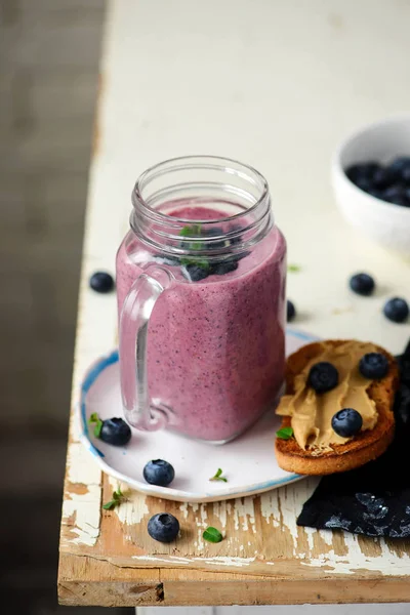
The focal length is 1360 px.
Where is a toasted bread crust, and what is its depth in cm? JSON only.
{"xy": [352, 447], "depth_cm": 64.1}
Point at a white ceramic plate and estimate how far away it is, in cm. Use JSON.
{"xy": [181, 451], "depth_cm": 67.4}
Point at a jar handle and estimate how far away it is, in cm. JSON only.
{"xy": [137, 350], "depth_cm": 63.1}
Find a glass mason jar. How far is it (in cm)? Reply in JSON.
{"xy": [201, 299], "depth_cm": 62.7}
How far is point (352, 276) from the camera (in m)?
0.829
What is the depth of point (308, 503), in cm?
65.0
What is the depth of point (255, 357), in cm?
66.1
